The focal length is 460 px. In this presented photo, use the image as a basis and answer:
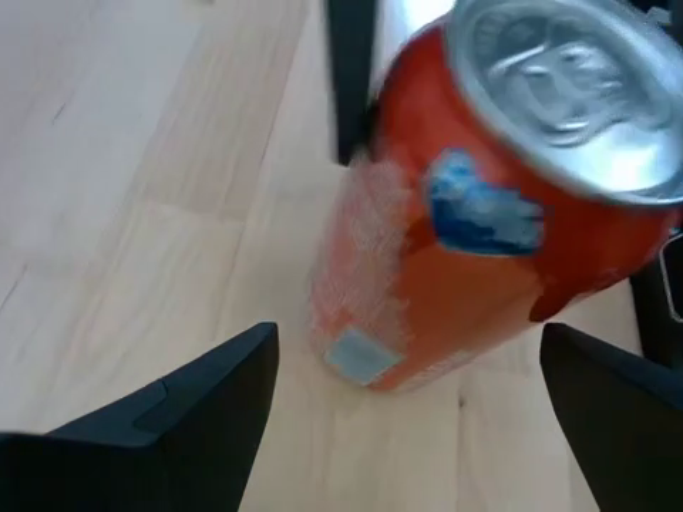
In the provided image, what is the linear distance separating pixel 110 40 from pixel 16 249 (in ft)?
0.36

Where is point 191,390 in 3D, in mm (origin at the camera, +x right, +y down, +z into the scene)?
(-23, 21, 71)

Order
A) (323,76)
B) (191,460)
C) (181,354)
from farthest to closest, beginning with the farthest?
(323,76) → (181,354) → (191,460)

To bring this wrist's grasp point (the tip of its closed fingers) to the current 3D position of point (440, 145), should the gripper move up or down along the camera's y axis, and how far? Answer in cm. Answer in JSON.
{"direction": "up", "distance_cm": 3.9}

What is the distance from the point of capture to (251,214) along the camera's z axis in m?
0.19

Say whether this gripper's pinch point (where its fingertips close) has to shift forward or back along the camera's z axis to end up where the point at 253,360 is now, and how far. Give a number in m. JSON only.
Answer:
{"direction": "back", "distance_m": 0.020}

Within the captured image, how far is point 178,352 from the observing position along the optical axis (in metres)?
0.16

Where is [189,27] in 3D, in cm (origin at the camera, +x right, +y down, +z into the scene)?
(-7.5, -11.3, 23.2)

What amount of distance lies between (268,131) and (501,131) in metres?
0.16

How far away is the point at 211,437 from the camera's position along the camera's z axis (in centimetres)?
7.2

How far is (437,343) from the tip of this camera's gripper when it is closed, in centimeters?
0.9

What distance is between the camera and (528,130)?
0.238 feet

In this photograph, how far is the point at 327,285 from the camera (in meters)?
0.13

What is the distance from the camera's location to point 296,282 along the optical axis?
0.18 m

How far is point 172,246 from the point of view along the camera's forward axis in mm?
178

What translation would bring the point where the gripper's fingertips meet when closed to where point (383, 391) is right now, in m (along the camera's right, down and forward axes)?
(0.000, 0.030, 0.059)

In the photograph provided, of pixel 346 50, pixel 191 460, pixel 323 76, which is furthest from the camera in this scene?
pixel 323 76

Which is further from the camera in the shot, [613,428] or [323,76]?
[323,76]

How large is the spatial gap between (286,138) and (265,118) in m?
0.01

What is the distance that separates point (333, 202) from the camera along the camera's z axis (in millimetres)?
204

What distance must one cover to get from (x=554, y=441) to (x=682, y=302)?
91mm

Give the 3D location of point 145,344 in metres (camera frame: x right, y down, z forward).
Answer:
(-0.067, 0.030, 0.160)

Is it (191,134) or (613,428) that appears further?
(191,134)

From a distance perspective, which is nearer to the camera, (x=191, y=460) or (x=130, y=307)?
(x=191, y=460)

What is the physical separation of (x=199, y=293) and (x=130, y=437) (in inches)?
4.63

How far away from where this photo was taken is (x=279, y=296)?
0.18 metres

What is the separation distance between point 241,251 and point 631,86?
141 mm
